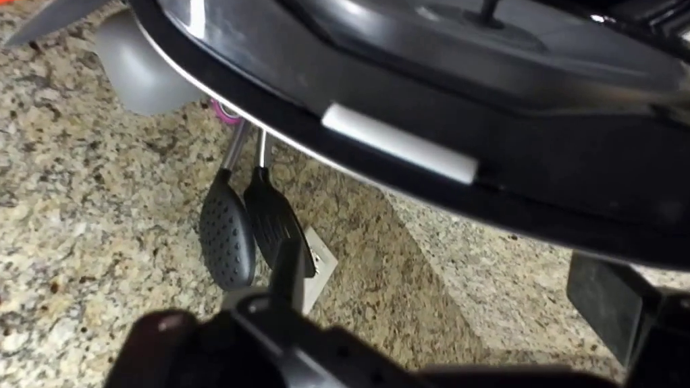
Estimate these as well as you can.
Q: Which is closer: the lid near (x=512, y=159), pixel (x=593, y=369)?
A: The lid near (x=512, y=159)
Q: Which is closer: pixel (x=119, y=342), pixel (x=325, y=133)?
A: Pixel (x=325, y=133)
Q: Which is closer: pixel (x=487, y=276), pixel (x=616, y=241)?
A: Pixel (x=616, y=241)
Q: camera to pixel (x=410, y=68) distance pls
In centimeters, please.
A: 13.0 centimeters
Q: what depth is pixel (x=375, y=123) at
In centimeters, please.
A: 13.0 centimeters
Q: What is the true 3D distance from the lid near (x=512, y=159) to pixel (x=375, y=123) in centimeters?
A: 3.6 centimeters
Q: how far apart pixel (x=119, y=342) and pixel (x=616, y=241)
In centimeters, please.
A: 41.2 centimeters
